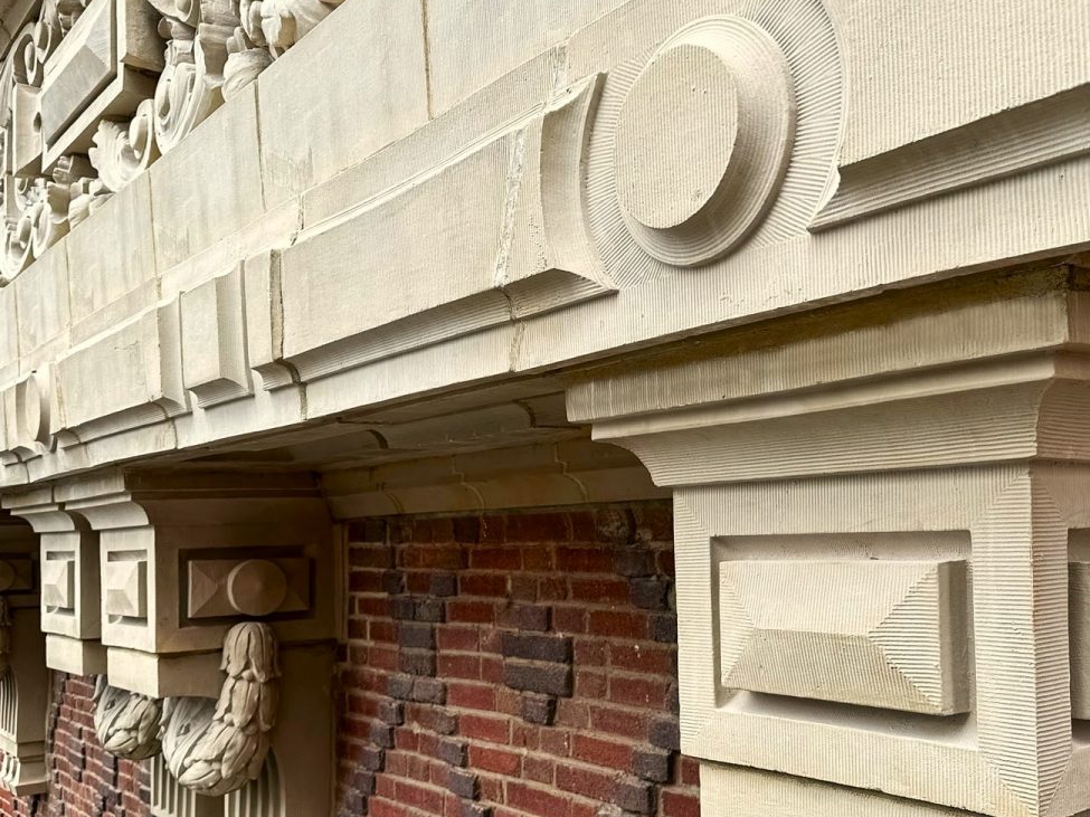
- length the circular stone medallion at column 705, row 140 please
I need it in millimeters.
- around 296mm
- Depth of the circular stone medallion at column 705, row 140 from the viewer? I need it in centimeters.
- around 194.1cm
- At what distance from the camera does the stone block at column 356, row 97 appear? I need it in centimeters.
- around 257.4cm
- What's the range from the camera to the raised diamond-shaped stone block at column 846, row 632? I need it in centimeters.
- around 196.1cm
